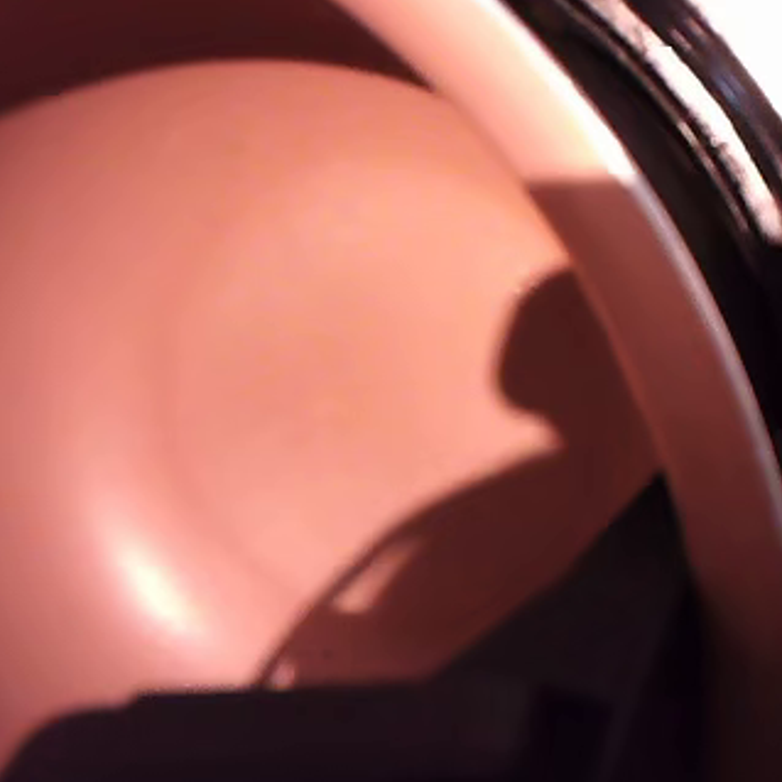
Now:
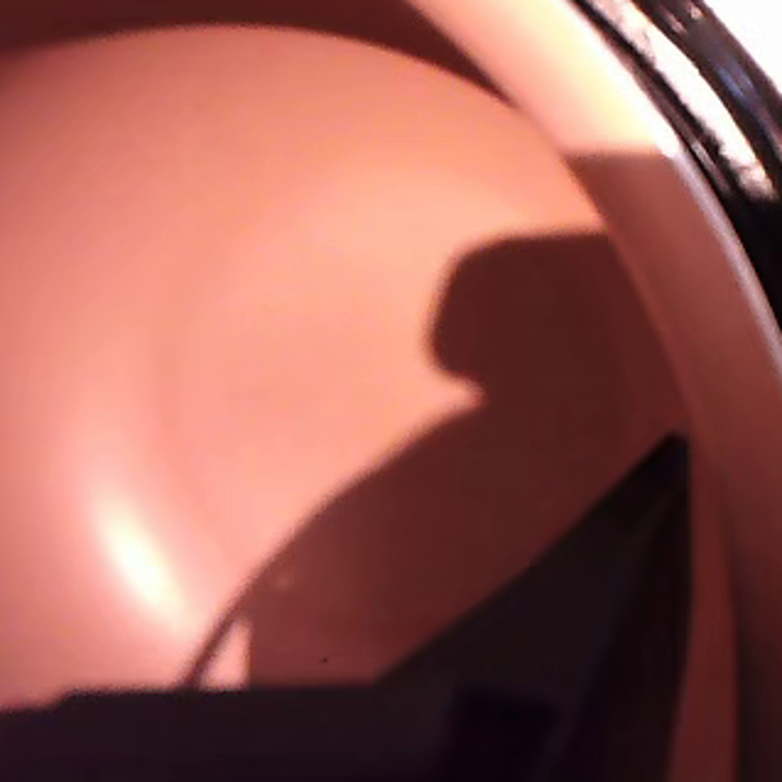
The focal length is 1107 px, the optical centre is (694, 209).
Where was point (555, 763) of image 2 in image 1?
on the gripper
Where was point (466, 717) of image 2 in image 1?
on the gripper
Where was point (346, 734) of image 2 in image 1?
on the gripper
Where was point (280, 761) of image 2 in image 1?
on the gripper
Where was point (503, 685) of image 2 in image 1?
on the gripper
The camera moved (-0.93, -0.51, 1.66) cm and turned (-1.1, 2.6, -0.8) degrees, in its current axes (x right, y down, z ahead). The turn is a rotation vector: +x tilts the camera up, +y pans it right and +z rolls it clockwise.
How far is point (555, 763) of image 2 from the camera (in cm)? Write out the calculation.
Match in image 1: it moves with the camera, so can't triangulate
Estimated depth ≈ 7.5 cm
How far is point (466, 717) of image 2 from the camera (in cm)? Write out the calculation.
Match in image 1: it moves with the camera, so can't triangulate
Estimated depth ≈ 6.2 cm
